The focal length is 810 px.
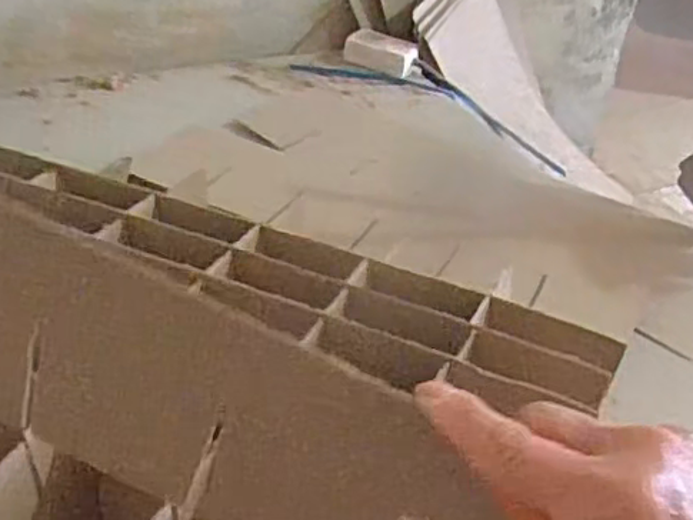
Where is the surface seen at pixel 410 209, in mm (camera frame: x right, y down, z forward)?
(59, -46, 739)

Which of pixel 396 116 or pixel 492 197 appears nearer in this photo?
pixel 492 197

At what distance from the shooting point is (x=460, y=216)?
73.4 centimetres

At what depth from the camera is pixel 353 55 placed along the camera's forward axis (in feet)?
3.344

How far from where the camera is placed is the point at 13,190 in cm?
51.9

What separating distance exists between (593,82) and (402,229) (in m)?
0.751

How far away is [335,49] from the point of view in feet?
3.412

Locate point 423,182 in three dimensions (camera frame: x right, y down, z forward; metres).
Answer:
(0.075, -0.076, 0.790)

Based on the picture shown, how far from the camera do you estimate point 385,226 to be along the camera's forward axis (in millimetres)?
708

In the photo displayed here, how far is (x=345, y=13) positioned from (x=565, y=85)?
0.452 metres

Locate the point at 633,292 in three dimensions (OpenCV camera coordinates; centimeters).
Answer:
(23.3, 2.6, 65.3)

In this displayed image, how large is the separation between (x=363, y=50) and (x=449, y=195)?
1.052 ft

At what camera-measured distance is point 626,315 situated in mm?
631

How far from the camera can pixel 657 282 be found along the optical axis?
67.2cm

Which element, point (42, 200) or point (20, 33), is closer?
point (42, 200)

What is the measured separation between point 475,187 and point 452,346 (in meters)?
0.347

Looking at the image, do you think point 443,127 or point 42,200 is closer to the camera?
point 42,200

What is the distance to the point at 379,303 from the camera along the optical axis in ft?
1.596

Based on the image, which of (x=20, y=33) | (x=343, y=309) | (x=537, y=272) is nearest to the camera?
(x=343, y=309)

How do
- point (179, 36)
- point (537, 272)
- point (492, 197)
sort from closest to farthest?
point (537, 272), point (492, 197), point (179, 36)

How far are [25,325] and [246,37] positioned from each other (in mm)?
600

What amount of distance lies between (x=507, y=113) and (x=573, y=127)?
28.7 centimetres

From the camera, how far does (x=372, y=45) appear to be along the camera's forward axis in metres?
1.007
